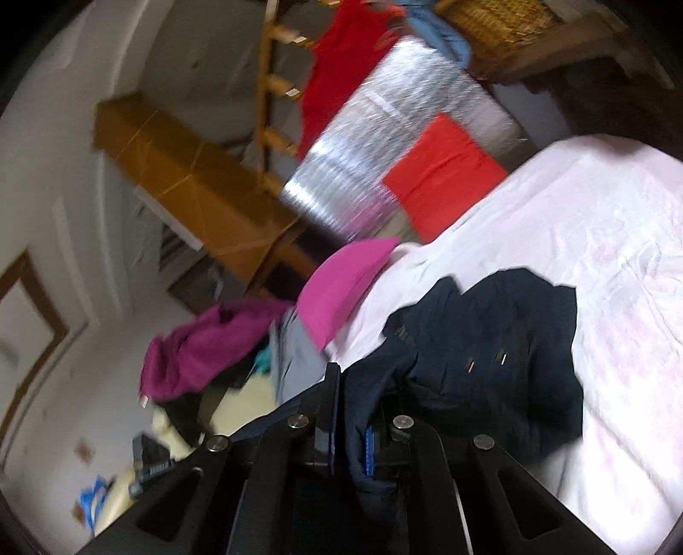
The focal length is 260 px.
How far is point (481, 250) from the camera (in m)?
0.49
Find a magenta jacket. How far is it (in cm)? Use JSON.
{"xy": [181, 363], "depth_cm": 84.6}
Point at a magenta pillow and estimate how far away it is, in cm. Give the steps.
Position in the image: (333, 291)
Edge pixels: (307, 329), (369, 239)
Size in pixels = √((369 − 307)² + (329 − 239)²) = 109 px
Physical size ≈ 33.1 cm
Distance = focal length × physical size ÷ size in pixels = 260 × 33.1 ÷ 109 = 79.0 cm
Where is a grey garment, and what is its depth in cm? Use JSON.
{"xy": [297, 365], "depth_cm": 89.8}
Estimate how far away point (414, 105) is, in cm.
75.9
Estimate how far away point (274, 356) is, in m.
0.96
